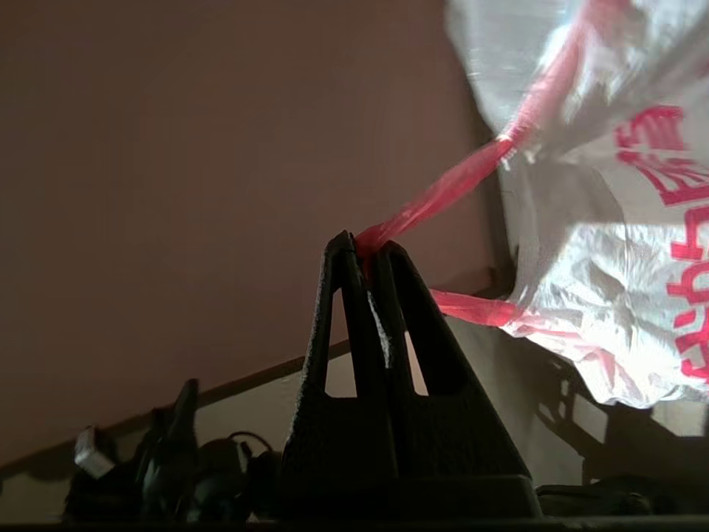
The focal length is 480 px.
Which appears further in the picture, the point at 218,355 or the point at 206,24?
the point at 218,355

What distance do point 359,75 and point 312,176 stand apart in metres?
0.172

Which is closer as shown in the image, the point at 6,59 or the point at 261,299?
the point at 6,59

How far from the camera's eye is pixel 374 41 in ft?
2.389

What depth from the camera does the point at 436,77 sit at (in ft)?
2.555

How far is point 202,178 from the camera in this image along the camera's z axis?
0.679 m

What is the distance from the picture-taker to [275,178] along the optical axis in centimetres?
71.8

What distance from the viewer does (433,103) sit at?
2.580 ft

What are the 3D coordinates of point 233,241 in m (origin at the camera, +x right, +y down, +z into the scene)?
(-0.187, -0.038, 0.717)

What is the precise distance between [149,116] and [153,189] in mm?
99

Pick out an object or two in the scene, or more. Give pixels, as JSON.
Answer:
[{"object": "bag", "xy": [668, 222]}]

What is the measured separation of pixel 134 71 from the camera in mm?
610

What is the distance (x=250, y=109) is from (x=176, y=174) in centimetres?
14.3

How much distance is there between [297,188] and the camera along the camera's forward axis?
2.408ft

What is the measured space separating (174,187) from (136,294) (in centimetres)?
16.8

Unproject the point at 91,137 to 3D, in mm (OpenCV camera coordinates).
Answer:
(-351, -172, 610)

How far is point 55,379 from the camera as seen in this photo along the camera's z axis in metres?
0.672

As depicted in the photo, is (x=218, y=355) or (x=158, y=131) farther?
(x=218, y=355)
